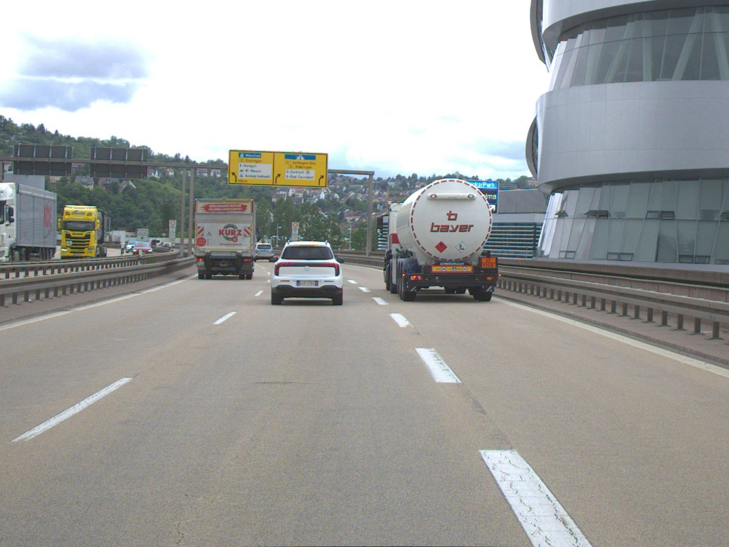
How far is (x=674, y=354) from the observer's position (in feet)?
74.1

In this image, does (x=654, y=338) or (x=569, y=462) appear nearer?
(x=569, y=462)

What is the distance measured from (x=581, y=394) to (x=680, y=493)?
6503 mm

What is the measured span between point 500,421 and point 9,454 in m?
4.54

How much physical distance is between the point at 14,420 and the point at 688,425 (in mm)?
5880

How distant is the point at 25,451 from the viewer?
37.6ft

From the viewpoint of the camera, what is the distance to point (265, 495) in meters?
9.65

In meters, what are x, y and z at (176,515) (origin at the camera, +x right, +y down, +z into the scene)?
(-1.07, 1.36, 8.87)

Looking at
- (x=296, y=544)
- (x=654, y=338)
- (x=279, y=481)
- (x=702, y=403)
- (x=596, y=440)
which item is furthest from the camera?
(x=654, y=338)

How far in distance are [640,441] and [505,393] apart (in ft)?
12.9

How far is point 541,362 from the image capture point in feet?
67.7

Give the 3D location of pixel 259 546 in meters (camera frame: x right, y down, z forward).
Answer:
(-0.54, 1.39, 8.04)

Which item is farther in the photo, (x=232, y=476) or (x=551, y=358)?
(x=551, y=358)

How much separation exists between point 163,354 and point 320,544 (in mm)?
13664

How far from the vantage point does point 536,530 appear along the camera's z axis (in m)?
8.53

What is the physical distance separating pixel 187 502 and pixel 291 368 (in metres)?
10.0

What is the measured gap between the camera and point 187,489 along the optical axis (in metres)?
9.78

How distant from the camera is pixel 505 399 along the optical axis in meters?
15.9

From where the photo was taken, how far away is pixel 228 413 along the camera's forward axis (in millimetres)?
14291

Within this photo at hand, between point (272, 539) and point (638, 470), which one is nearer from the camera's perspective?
point (272, 539)

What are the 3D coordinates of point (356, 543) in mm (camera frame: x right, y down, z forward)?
(-42, 1386, 8065)

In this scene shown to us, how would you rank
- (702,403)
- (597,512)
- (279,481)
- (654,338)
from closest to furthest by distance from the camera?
(597,512), (279,481), (702,403), (654,338)

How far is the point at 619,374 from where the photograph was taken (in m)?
18.9
